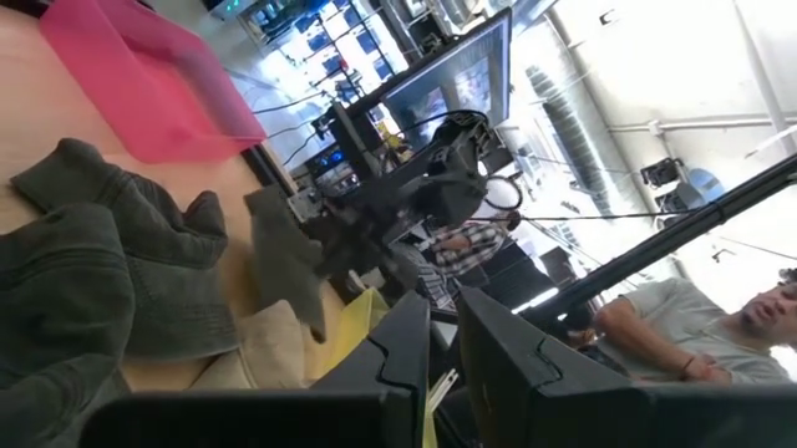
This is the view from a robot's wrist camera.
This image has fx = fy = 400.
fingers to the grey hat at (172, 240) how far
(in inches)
Distance from the fingertips to the grey hat at (172, 240): 11.4 in.
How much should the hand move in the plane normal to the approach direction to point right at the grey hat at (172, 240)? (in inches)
It's 7.7 in left and 2.5 in down.
